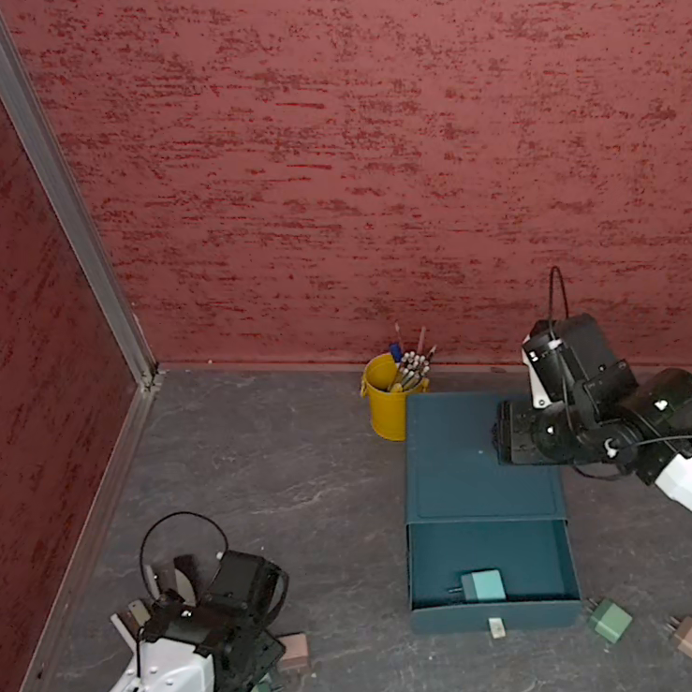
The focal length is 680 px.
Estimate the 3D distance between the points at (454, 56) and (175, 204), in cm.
46.7
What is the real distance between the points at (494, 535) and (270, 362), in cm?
62.0
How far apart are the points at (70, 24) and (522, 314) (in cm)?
75.0
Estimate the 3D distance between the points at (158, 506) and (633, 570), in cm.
72.6
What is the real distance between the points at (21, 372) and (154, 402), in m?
0.302
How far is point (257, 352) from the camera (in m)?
1.254
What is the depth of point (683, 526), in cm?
102.6
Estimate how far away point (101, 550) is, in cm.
101.6
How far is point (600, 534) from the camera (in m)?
1.022
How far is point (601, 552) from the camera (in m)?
1.007
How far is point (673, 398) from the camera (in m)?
0.519
